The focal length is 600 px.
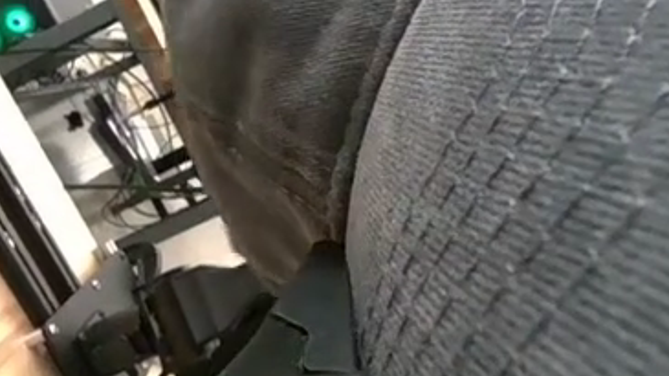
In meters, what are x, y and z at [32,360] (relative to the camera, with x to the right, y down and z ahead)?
(-0.279, 0.159, 0.549)

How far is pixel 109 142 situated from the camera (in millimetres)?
2500

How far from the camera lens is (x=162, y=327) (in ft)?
1.846

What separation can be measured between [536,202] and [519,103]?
0.59 inches

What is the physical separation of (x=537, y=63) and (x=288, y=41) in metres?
0.063

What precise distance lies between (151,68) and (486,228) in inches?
62.36

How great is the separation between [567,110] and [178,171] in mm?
2963

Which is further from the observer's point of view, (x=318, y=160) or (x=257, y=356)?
(x=318, y=160)

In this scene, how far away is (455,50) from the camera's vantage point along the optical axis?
0.089m

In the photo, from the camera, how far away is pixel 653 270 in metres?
0.053

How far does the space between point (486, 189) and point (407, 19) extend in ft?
0.159

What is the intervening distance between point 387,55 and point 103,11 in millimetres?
1650

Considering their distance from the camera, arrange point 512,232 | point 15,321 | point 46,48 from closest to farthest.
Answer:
point 512,232 < point 15,321 < point 46,48

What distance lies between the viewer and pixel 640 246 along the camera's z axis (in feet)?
0.180

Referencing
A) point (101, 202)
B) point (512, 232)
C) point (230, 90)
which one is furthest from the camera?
point (101, 202)

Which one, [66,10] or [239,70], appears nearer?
[239,70]

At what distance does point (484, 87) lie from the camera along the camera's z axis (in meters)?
0.080

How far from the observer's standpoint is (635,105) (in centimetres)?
6.1

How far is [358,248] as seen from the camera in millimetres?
92

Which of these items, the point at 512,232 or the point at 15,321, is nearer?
the point at 512,232

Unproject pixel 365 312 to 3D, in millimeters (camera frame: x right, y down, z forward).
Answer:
(4, 16, 78)

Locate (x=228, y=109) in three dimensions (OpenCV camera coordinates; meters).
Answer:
(-0.024, -0.018, 0.136)

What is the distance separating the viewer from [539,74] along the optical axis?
0.241 feet
